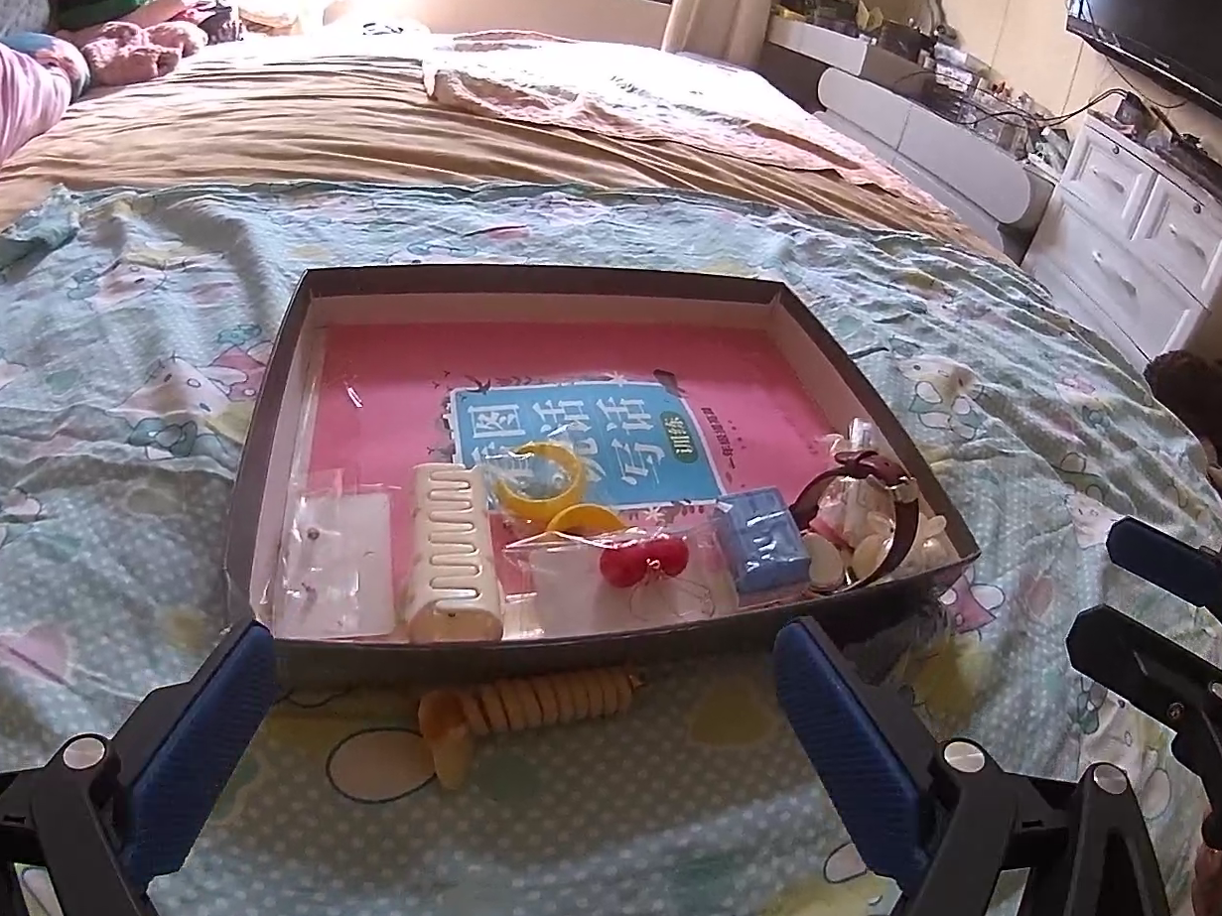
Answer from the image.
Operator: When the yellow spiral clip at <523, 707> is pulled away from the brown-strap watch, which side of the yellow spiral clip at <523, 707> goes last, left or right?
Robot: right
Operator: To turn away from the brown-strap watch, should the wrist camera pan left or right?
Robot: left
